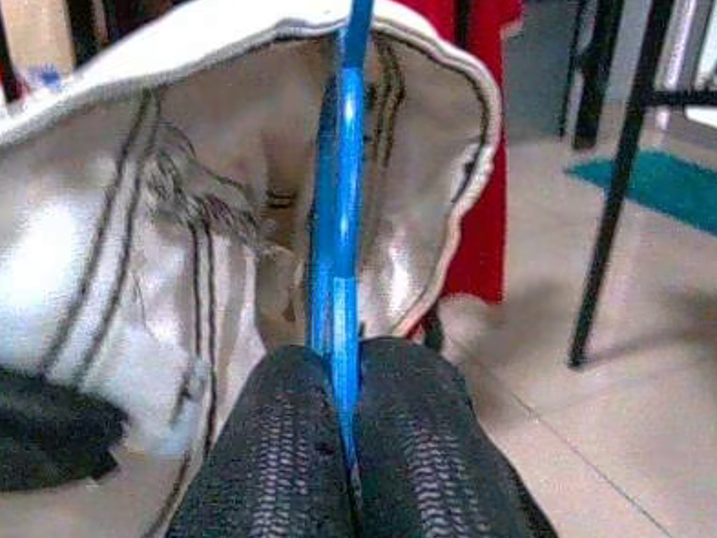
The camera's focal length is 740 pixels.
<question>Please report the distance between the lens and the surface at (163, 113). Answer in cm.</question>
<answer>12.6</answer>
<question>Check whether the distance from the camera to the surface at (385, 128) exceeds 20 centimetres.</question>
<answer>no</answer>
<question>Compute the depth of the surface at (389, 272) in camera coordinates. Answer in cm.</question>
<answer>16.2</answer>
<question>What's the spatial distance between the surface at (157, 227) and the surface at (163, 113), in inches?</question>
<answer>0.9</answer>
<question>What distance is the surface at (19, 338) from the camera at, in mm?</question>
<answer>110</answer>
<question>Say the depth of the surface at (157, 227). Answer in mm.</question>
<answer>135</answer>
